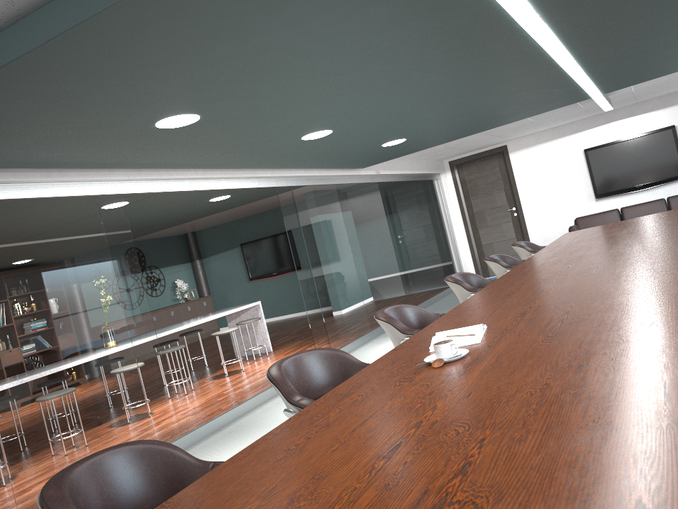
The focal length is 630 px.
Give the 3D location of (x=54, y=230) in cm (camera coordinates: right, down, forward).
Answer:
(-178, -15, 397)

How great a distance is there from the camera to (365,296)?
7500 millimetres

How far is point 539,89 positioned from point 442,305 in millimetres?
4138

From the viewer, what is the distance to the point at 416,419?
1.45 meters

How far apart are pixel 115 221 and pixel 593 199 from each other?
25.9 feet

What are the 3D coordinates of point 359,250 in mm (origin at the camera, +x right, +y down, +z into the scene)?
(254, -43, 7621)

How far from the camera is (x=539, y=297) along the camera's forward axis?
2.78 m

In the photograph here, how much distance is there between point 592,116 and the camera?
9748mm

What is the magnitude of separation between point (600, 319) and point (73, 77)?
2.14 meters

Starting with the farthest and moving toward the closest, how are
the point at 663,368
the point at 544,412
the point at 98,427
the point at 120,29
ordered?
the point at 98,427, the point at 120,29, the point at 663,368, the point at 544,412

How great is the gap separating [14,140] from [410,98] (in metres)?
2.51

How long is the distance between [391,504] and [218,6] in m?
1.75

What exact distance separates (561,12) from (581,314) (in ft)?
5.88

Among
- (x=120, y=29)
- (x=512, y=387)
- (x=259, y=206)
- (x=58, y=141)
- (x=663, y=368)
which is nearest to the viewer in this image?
(x=663, y=368)

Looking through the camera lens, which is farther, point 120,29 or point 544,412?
point 120,29

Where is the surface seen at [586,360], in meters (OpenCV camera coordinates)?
(0.63, 0.27, 1.58)

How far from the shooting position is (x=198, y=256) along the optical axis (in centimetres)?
1353

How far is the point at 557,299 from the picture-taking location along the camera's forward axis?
2.63 metres

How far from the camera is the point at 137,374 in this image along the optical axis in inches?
170

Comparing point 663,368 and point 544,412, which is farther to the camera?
point 663,368

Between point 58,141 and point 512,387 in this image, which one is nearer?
point 512,387

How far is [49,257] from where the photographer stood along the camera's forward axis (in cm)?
390

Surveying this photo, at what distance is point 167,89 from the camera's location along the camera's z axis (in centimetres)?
291
